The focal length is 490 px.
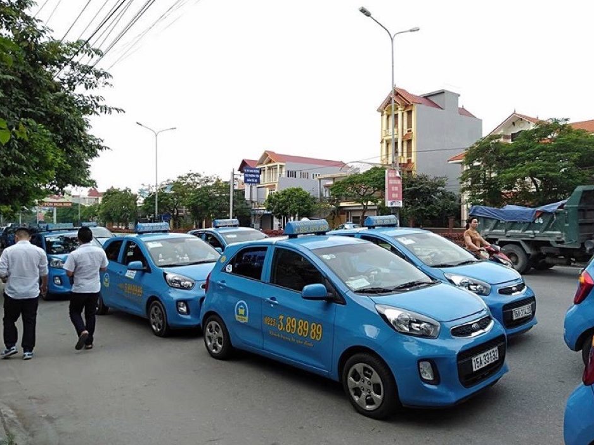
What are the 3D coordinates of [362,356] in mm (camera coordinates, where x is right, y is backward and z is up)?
(562, -4179, -1147)

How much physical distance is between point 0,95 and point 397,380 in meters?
9.36

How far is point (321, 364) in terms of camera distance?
459cm

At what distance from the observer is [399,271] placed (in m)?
5.15

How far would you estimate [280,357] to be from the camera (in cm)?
509

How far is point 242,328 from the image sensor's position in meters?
5.55

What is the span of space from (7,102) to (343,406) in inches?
406

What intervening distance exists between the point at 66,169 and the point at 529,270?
14.0 meters

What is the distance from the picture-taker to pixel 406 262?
5.44 meters

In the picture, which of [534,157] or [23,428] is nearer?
[23,428]

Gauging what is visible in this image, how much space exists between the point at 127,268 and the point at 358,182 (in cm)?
3490

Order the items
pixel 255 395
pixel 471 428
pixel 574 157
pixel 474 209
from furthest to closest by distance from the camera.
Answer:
pixel 574 157, pixel 474 209, pixel 255 395, pixel 471 428

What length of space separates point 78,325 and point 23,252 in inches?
48.0

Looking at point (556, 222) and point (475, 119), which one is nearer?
point (556, 222)

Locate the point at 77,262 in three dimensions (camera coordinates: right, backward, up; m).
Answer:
(-2.99, -6.62, -0.54)

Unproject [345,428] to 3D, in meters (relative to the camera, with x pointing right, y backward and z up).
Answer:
(0.40, -4.02, -1.69)

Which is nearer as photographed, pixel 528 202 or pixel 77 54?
pixel 77 54

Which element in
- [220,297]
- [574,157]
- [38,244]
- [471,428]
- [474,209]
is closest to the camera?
[471,428]

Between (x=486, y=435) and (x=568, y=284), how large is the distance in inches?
359

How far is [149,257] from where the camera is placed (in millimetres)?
7808

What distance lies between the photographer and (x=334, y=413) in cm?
431

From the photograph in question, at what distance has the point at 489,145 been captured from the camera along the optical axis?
29.2 m

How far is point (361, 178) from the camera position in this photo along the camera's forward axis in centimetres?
4154
